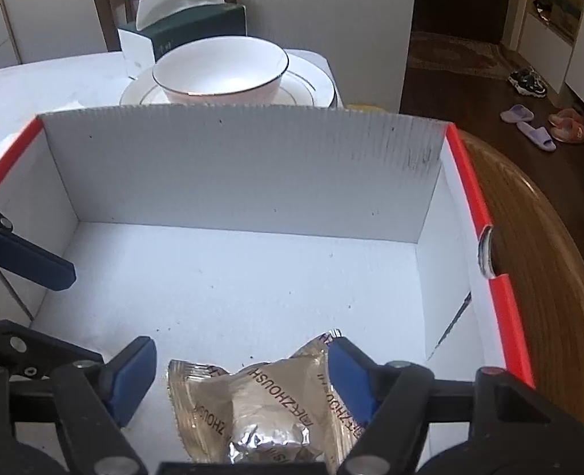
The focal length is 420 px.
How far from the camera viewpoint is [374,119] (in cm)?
24.7

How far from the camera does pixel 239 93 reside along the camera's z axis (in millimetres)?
305

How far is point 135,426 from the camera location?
215 millimetres

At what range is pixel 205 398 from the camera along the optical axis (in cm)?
20.2

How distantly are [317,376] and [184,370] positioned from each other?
0.072 m

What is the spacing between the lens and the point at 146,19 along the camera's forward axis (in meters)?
0.444

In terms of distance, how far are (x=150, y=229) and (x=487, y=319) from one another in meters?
0.252

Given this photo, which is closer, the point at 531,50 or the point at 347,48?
the point at 347,48

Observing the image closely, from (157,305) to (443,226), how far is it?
193 mm

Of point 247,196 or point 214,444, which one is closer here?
point 214,444

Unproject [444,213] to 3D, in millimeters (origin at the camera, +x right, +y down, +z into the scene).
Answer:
(94, -15, 250)

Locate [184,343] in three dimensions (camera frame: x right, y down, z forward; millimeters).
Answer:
(-67, 67, 256)

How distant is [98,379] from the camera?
3.41 inches

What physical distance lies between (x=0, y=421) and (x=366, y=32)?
132.3cm

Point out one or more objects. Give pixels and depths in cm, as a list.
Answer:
- crumpled gold-and-silver foil snack packet [270, 413]: 18.7 cm

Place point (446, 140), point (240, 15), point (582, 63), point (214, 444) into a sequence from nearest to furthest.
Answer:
point (214, 444) < point (446, 140) < point (240, 15) < point (582, 63)

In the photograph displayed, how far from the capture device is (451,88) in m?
2.110

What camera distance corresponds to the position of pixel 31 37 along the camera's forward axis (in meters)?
1.127
